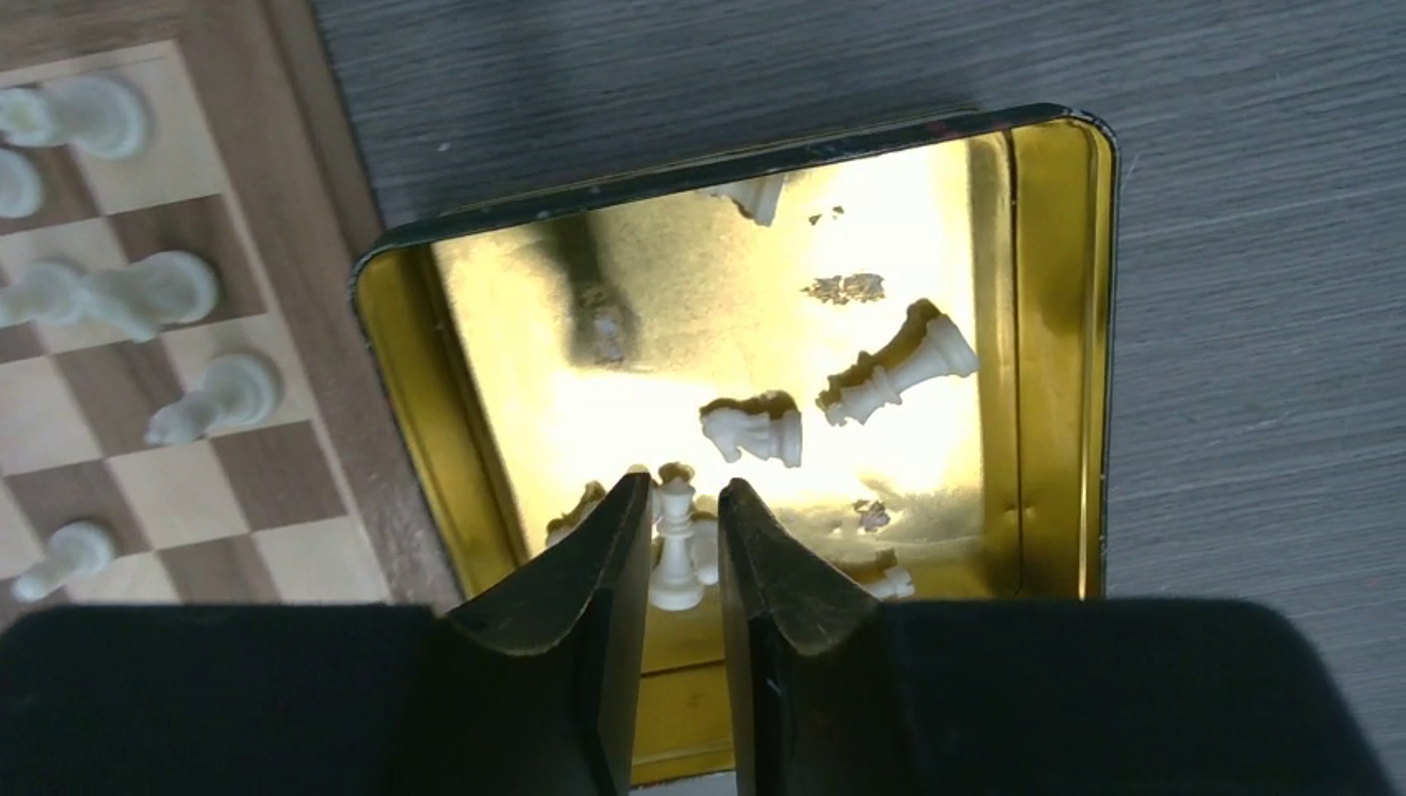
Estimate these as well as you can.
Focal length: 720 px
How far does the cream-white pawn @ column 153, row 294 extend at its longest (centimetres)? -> 2.9 centimetres
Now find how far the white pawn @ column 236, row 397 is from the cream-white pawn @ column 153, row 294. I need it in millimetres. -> 31 millimetres
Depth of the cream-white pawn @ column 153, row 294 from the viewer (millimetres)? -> 165 millimetres
